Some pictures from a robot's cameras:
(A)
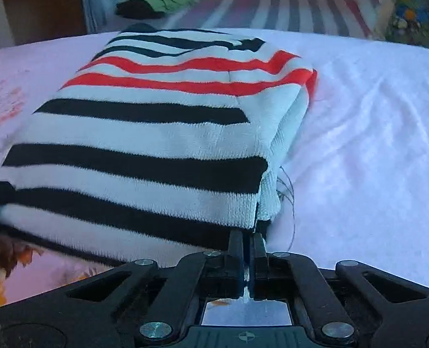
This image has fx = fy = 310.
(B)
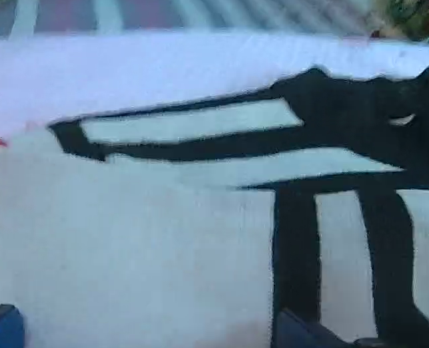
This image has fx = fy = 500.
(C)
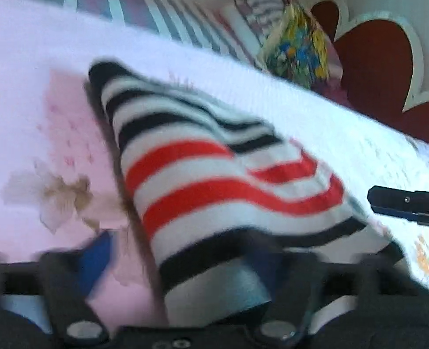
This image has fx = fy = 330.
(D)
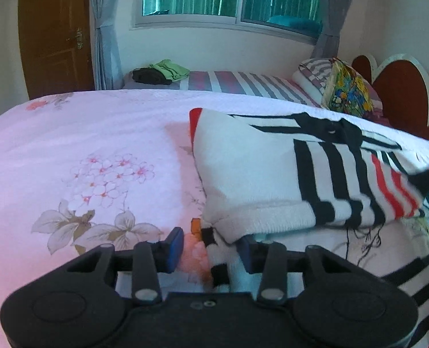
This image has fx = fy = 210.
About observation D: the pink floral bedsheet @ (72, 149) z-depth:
22.1 cm
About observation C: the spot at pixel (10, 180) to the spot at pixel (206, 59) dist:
36.2 cm
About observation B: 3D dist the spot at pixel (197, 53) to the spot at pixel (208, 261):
17.0 cm
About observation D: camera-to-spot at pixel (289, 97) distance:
122.0 cm
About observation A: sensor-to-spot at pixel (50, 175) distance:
18.6 cm
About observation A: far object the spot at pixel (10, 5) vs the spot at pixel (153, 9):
The spot at pixel (10, 5)
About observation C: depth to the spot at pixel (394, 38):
142.1 cm
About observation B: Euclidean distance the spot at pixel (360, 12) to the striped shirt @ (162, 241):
119.1 cm
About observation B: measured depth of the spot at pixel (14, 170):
17.1 cm
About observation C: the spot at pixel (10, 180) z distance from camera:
18.7 cm
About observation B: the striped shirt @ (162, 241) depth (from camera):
16.5 cm
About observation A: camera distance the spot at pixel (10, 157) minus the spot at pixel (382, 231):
3.8 cm
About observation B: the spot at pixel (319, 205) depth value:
18.9 cm
